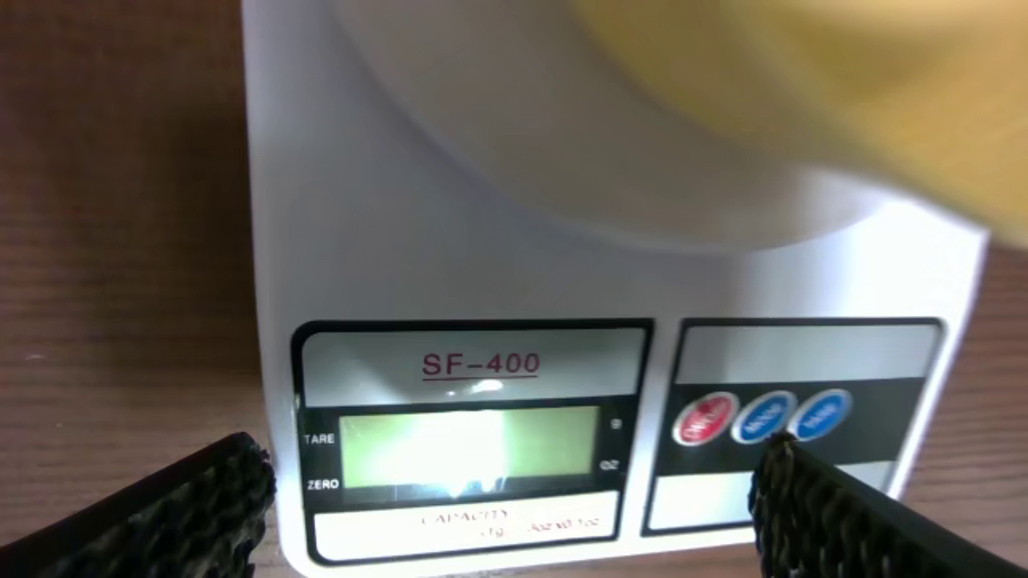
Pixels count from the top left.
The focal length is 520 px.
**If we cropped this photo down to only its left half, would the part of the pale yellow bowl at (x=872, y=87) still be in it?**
no

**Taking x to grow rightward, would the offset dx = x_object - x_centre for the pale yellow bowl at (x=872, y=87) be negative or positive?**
positive

